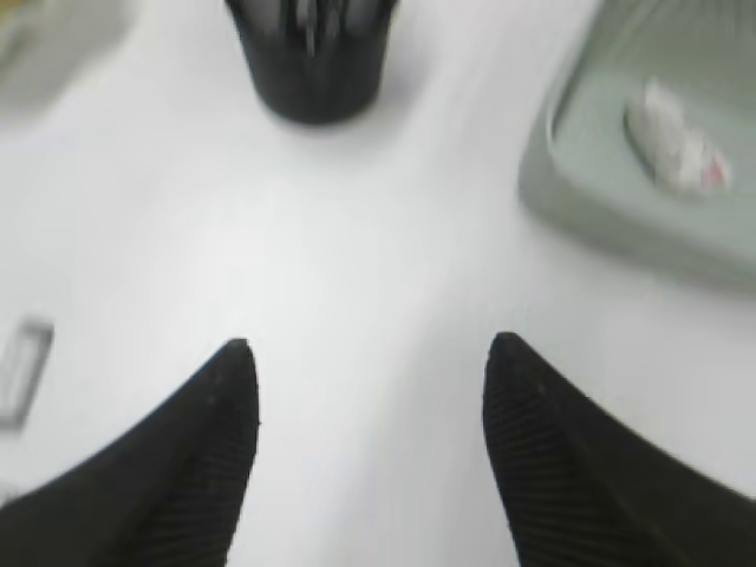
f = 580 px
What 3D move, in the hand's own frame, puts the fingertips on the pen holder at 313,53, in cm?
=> 2.4 cm left / 5.0 cm up / 18.3 cm forward
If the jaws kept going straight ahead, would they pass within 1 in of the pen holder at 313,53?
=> No
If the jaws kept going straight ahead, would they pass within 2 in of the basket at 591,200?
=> No
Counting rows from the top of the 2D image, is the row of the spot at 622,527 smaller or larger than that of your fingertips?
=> Larger
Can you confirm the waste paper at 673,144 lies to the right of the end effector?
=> Yes
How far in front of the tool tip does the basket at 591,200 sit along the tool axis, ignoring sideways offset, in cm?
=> 14.4 cm
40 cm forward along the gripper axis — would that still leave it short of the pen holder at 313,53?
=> No
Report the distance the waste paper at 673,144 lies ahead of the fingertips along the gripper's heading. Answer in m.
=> 0.217 m
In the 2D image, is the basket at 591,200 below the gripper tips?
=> No
